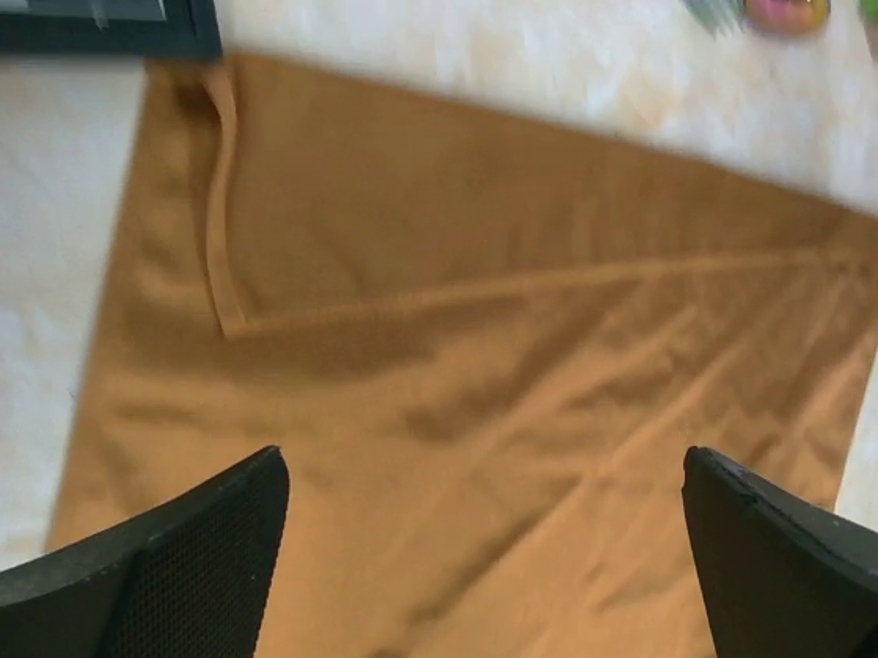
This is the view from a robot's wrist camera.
(1) After a 260 millimetres push forward along its pointing axis, is the end effector still shy of the cloth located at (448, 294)? Write 1 for yes and 0 for no.
Solution: 0
(2) Which way is the cloth, left or right of the gripper jaws?
Solution: Left
